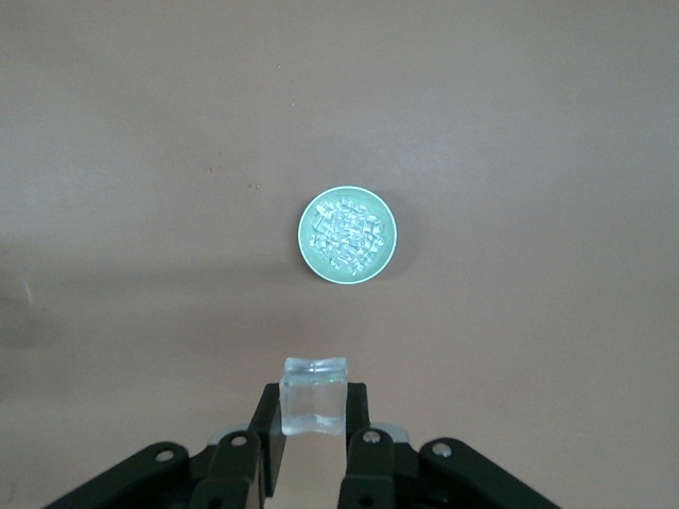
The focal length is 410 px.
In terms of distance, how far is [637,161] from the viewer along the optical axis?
0.600 meters

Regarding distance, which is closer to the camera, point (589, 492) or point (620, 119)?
point (620, 119)

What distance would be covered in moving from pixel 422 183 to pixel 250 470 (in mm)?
545

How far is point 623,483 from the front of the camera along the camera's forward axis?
26.44 inches

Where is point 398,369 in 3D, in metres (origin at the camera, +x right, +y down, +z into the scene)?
(0.088, 0.178, 0.642)

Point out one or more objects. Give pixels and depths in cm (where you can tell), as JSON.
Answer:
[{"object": "pale green bowl", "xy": [347, 234], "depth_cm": 58.8}, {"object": "single clear ice cube", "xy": [314, 398]}]

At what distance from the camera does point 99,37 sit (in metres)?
0.574

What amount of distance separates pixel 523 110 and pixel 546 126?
0.042 meters

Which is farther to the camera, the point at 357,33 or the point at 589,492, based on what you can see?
the point at 589,492

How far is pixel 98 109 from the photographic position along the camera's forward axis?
58.7cm

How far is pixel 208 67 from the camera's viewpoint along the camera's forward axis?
580 millimetres

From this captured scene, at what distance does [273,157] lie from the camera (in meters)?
0.598

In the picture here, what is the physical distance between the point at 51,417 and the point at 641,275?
95.3 centimetres

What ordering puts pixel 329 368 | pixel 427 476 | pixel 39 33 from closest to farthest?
1. pixel 427 476
2. pixel 329 368
3. pixel 39 33

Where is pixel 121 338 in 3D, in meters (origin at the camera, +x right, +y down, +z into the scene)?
(-0.343, 0.128, 0.634)

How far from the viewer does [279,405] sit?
14.3 cm

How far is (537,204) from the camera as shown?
1.995 ft

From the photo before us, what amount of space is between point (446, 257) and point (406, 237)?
0.067 metres
